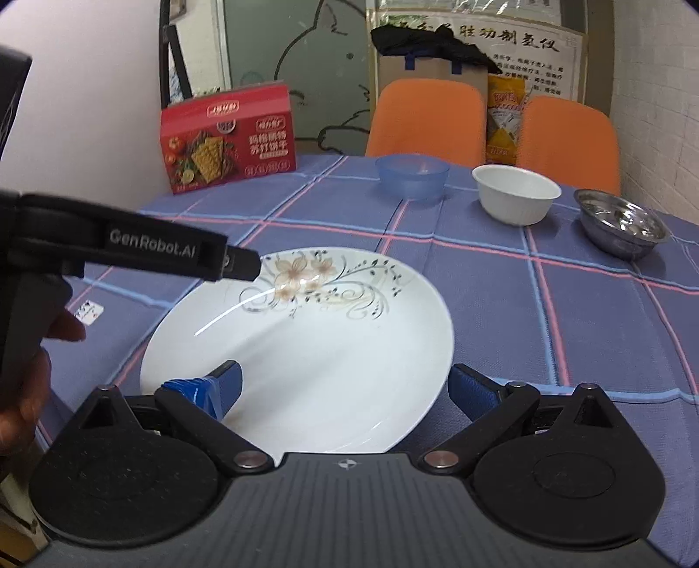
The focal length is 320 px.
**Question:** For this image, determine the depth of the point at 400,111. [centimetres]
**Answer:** It's roughly 88 cm from the lens.

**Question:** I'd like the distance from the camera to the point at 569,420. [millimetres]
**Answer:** Roughly 62 mm.

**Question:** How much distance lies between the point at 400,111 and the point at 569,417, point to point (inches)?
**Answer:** About 39 in apart.

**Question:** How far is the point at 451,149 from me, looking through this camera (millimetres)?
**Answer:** The depth is 849 mm.

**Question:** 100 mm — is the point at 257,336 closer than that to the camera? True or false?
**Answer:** False

